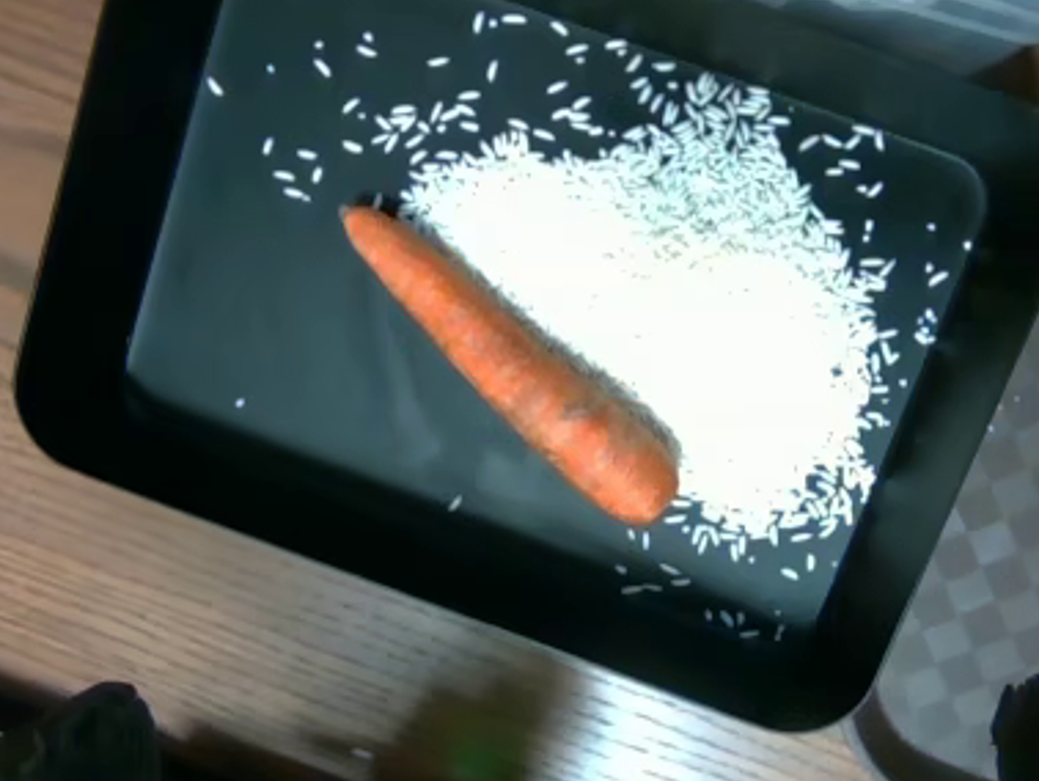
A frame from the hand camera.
Quick one: depth of the orange carrot at (x=578, y=424)?
The camera sees the orange carrot at (x=578, y=424) at a depth of 267 mm.
What width must the gripper clear to close on the orange carrot at (x=578, y=424)?
In reality, the orange carrot at (x=578, y=424) is 25 mm wide.
In this picture, how far from the camera is the black tray at (x=224, y=369)?
Measured from the camera, the black tray at (x=224, y=369) is 301 mm away.
Compute the real length of the orange carrot at (x=578, y=424).
Along its longest axis, the orange carrot at (x=578, y=424) measures 135 mm.
